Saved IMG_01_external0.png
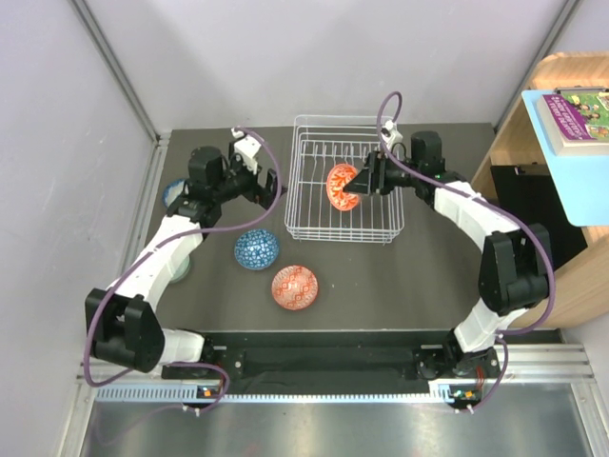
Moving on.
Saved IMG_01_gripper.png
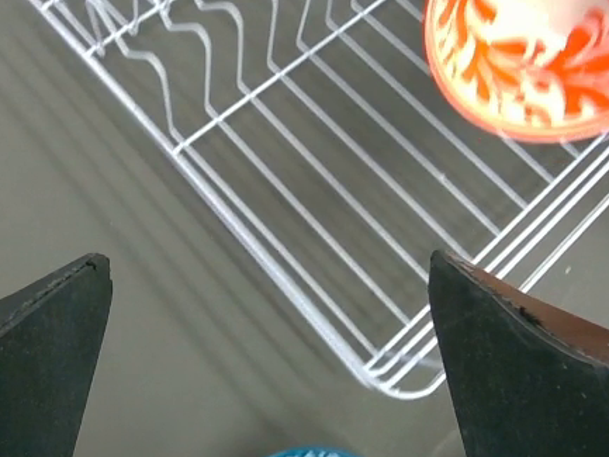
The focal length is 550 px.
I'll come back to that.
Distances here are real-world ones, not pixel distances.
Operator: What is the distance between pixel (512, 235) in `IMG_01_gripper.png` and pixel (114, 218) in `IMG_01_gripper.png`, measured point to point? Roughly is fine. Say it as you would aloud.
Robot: twenty-eight centimetres
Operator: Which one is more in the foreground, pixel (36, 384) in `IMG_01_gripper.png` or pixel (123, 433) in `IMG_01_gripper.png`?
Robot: pixel (36, 384) in `IMG_01_gripper.png`
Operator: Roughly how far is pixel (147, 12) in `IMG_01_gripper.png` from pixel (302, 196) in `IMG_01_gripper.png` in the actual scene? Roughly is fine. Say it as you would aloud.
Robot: twenty centimetres
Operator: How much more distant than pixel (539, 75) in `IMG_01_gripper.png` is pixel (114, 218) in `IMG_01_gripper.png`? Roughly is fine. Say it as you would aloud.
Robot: eleven centimetres
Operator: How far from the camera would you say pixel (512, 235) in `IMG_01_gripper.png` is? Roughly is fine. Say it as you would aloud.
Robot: forty centimetres
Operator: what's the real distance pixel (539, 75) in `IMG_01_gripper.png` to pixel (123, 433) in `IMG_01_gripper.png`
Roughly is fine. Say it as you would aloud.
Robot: thirty-one centimetres
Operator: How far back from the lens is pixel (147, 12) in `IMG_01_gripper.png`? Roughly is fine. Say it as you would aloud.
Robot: forty-three centimetres
